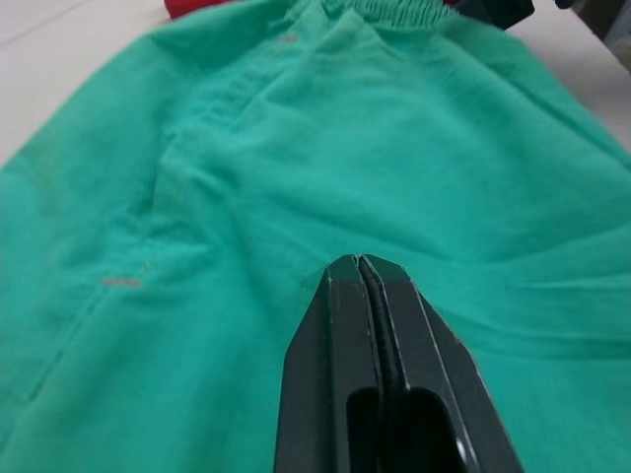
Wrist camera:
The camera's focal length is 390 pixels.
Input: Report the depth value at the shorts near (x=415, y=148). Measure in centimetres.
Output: 12.6 centimetres
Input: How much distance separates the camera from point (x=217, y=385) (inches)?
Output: 3.2 inches
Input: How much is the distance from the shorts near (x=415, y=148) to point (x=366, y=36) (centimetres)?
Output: 5.9 centimetres
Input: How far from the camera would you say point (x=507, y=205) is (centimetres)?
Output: 11.2 centimetres
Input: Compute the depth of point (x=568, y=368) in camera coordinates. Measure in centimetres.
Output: 8.5 centimetres
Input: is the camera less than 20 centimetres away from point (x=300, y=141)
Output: Yep
